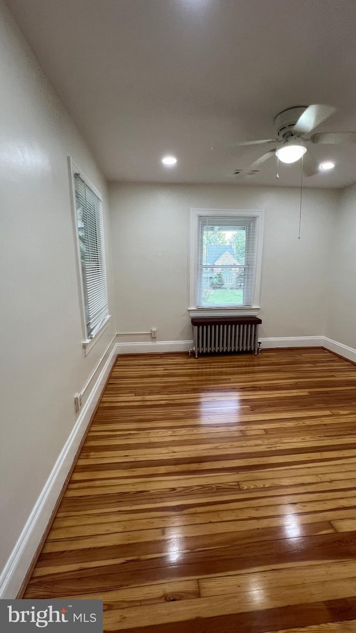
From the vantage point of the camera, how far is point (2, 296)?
1.02m

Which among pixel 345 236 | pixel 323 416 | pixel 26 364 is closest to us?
pixel 26 364

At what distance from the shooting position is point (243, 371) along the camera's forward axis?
335 cm

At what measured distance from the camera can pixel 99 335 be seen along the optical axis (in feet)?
8.73

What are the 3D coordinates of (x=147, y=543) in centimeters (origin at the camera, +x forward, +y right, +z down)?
(127, -17, 122)

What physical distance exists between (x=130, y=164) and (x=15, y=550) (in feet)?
11.1

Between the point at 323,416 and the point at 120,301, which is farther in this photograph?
the point at 120,301

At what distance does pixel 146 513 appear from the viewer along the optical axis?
1.43 metres

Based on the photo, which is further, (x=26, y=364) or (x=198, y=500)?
(x=198, y=500)

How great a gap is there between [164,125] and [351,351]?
3932 mm

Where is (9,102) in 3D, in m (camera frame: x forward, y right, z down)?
(1.12, -0.80, -1.01)

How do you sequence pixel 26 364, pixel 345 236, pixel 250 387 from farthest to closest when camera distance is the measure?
pixel 345 236, pixel 250 387, pixel 26 364

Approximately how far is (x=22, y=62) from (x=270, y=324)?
4.08 meters

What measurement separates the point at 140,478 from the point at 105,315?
6.49ft

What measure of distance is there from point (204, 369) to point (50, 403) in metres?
2.34

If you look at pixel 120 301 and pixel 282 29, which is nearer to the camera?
pixel 282 29

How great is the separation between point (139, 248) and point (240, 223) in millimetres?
1670

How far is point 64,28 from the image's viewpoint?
3.93 ft

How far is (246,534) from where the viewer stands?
1.31 metres

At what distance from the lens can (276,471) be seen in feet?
5.67

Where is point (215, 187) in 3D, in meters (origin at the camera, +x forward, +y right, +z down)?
(3.62, 0.57, -1.98)

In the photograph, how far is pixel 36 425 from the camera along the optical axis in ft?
4.20

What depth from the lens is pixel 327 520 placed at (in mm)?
1383
